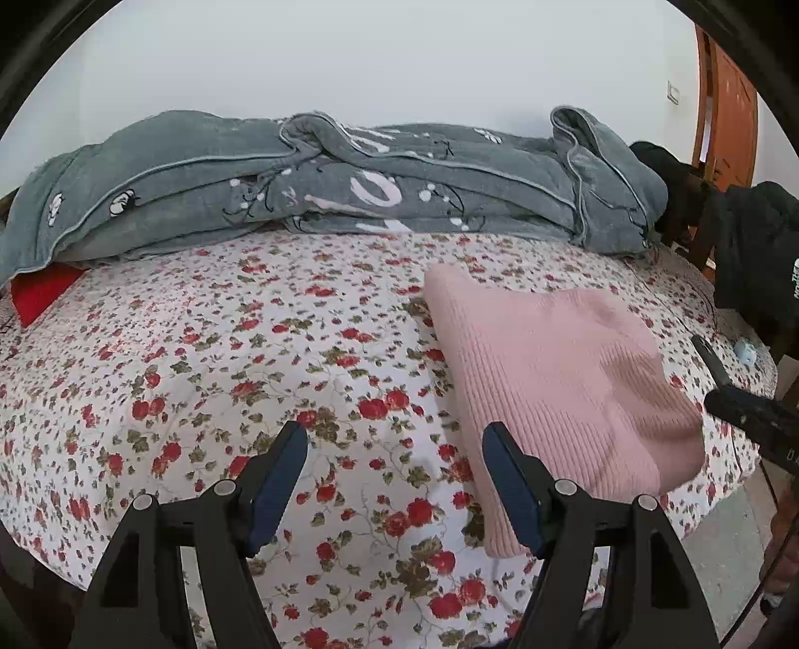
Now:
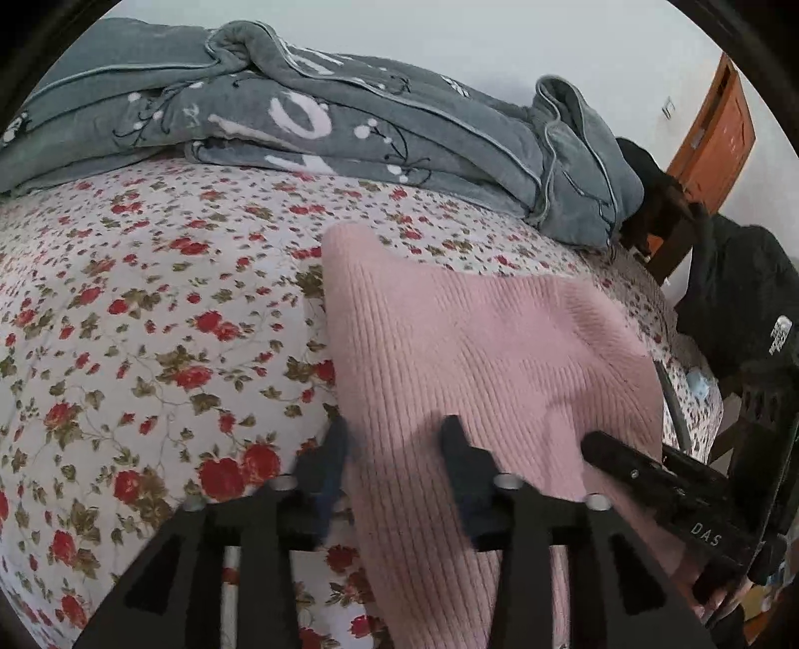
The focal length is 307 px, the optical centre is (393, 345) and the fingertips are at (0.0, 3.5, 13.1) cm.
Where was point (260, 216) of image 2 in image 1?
[365, 269]
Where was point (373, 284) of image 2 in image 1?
[458, 306]
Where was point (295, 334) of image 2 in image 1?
[410, 337]
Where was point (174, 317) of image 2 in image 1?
[326, 332]
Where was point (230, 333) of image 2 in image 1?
[367, 338]
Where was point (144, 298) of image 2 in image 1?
[299, 323]
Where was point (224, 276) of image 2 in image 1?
[353, 308]
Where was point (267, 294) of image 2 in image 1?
[385, 317]
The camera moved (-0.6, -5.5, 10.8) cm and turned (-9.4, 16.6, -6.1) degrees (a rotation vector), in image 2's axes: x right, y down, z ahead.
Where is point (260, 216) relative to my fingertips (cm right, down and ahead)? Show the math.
Match in image 1: (365, 269)
Lens distortion: too large to triangulate
Depth ≈ 27.5 cm
Right of the camera ≈ -13.7 cm
Down from the camera ≈ -13.3 cm
Offset = (right, down, depth) − fingertips = (-13.7, -13.3, 27.5) − (0.0, 3.5, 13.1) = (-13.7, -16.8, 14.4) cm
Between the fingers? no
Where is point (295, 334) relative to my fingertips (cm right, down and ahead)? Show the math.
Match in image 1: (410, 337)
Lens distortion: small
With the camera's turn undone = (410, 337) rotated by (9.4, -16.6, 6.1) degrees = (323, 282)
Disparity in y = 282 − 334 = -52 px
Pixels from centre = 282 − 345 = -63 px
Depth = (focal length × move down − pixels from centre × move ahead) / disparity = (307 × (-5.5) − (-63) × 10.8) / (-52) = (-1688.5 − (-680.4)) / (-52) = -1008.1 / (-52) = 19.4 cm
Right of the camera ≈ -6.4 cm
Down from the camera ≈ -0.7 cm
Offset = (right, down, depth) − fingertips = (-6.4, -0.7, 19.4) − (0.0, 3.5, 13.1) = (-6.4, -4.2, 6.3) cm
Between the fingers? no
